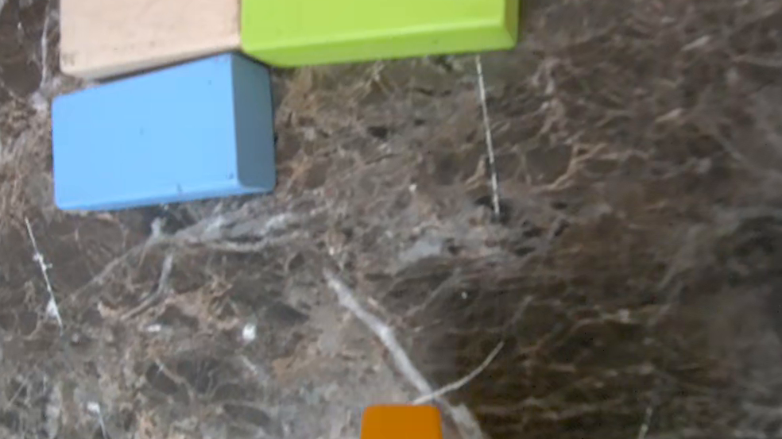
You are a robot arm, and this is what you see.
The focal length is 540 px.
How wide is the blue brick at [164, 135], for grasping purposes? Give it in centimetres. Answer in JSON.

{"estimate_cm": 3.0}

Depth reading at the blue brick at [164, 135]? Give it in centimetres. Answer in JSON.

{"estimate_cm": 12.8}

